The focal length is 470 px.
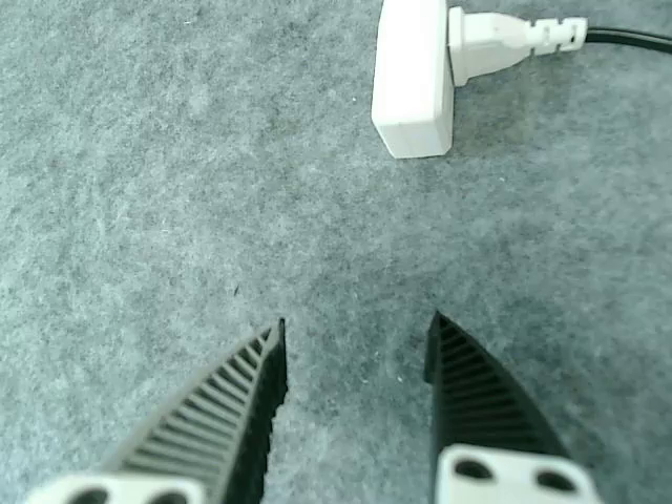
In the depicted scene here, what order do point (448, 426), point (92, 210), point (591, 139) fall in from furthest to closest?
1. point (92, 210)
2. point (591, 139)
3. point (448, 426)

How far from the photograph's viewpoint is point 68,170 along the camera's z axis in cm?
19.2

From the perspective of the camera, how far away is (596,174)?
0.439 feet

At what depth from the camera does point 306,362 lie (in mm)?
149

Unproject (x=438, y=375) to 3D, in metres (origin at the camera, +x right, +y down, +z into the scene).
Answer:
(0.023, 0.026, 0.103)

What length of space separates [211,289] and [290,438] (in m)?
0.056

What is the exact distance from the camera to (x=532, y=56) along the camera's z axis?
0.472 feet

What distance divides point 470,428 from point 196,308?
0.106 m

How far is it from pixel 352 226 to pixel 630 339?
83 millimetres

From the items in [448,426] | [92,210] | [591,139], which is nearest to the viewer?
[448,426]

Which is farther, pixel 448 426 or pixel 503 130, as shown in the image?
pixel 503 130

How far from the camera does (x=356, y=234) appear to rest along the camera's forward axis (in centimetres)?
15.1

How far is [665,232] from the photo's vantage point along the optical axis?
0.126m

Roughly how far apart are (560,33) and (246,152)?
4.10 inches

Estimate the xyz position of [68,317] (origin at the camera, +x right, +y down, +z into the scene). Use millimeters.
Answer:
(-99, 24, 179)

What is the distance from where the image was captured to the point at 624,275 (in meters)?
0.128

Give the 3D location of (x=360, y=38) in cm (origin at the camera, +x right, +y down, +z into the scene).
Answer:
(0.9, -7.4, 16.2)

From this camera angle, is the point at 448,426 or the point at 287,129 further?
the point at 287,129

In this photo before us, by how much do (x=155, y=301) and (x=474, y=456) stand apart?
12.7 centimetres

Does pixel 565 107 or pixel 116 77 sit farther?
pixel 116 77

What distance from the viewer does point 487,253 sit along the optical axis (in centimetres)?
13.9

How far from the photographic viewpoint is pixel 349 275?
0.492 feet

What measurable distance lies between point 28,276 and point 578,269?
0.197m
